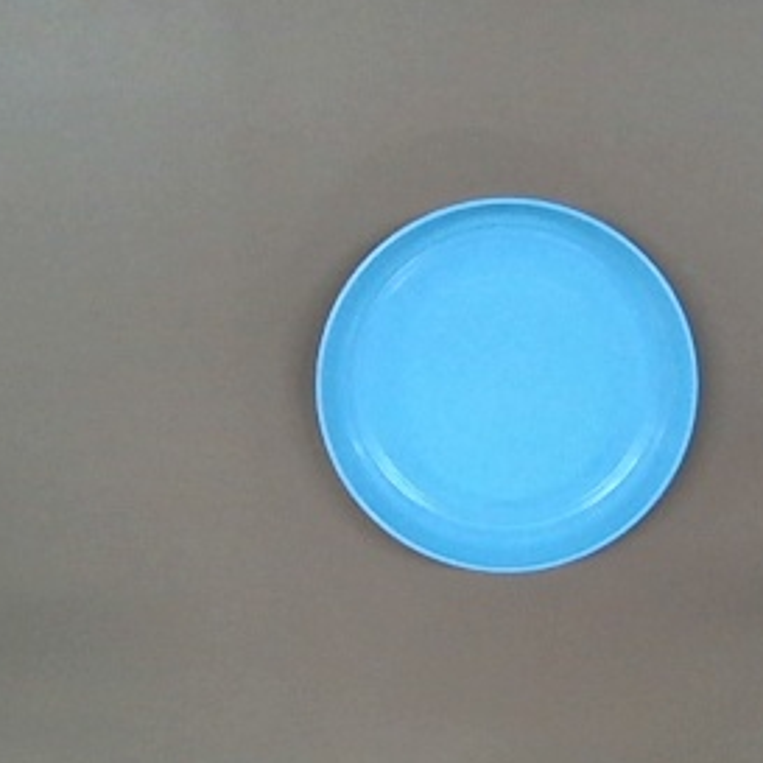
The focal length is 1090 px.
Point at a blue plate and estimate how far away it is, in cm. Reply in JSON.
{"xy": [507, 356], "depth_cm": 57.8}
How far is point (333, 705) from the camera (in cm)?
62.9
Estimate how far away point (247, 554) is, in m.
0.608
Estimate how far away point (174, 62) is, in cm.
54.7
